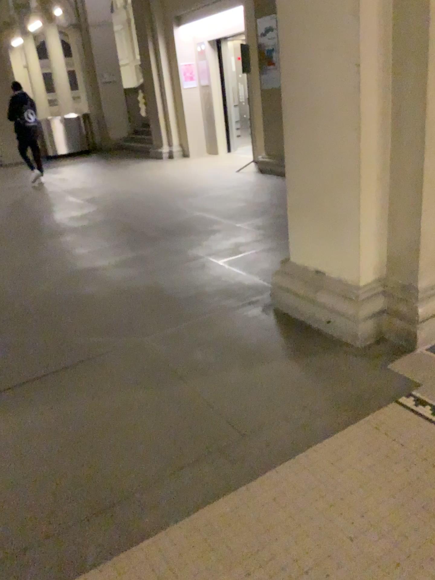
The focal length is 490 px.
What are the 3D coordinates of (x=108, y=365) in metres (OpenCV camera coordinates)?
(-0.57, 0.43, 2.56)

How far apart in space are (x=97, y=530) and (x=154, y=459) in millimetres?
342

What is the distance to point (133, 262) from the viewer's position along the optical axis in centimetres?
407

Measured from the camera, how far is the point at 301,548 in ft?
4.65

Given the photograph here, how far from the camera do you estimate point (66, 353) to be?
2.72 m

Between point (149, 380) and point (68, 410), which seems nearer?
point (68, 410)

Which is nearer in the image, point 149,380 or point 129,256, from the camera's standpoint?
point 149,380

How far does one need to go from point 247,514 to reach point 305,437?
1.39 feet

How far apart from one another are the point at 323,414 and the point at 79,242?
3480mm

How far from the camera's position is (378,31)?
205 cm

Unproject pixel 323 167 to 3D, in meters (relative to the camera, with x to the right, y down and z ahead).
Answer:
(0.53, -0.57, 2.41)

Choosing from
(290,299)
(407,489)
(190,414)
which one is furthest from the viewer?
(290,299)

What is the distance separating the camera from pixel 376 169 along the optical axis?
7.46 ft

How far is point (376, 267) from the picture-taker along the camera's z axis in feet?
8.07

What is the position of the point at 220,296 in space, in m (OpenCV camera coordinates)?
(0.02, 0.09, 3.22)

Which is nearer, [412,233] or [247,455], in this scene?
[247,455]

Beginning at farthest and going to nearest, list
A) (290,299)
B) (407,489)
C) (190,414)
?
1. (290,299)
2. (190,414)
3. (407,489)

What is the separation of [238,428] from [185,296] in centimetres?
143

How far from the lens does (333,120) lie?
2.27m

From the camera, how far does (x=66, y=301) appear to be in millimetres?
3436

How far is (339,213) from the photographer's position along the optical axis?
240 cm

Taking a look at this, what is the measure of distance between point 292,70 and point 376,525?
2.02 metres

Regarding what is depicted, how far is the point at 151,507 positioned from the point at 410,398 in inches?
43.6
